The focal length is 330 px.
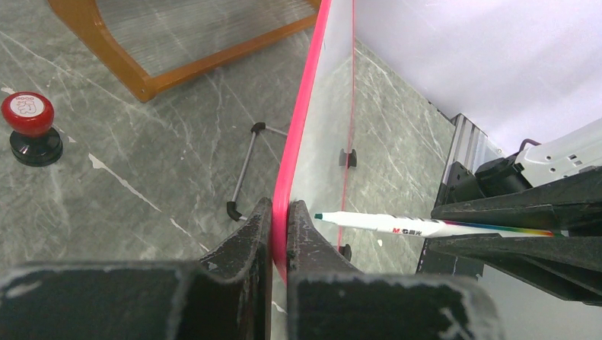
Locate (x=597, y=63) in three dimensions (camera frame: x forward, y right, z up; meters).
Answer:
(0.632, 0.572, 0.206)

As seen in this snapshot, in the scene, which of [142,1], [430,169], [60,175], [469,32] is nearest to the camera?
[60,175]

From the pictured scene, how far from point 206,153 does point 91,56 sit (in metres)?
0.191

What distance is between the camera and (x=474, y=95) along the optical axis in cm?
77.7

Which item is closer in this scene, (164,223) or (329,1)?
(329,1)

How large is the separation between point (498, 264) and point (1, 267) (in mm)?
378

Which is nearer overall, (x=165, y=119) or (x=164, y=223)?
(x=164, y=223)

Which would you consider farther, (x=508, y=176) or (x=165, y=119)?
(x=508, y=176)

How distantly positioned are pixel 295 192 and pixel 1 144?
347 mm

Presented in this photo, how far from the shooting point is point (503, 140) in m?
0.815

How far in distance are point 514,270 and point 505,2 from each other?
668 mm

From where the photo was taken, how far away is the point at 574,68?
0.652 meters

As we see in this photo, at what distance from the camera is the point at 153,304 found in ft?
0.104

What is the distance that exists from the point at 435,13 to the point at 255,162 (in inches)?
21.38

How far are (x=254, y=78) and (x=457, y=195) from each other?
41.9 centimetres

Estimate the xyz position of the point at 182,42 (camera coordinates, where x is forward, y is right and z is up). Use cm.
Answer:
(49.8, -18.2, 19.5)

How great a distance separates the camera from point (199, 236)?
1.217 feet

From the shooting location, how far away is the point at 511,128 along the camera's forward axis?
786 millimetres

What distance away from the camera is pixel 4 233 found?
29.0 cm

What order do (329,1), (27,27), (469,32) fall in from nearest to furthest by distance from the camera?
(329,1), (27,27), (469,32)

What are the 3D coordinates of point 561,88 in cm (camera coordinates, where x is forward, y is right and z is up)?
(68.5, 54.7, 17.1)

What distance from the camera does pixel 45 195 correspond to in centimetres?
31.8

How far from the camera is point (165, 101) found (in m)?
0.433
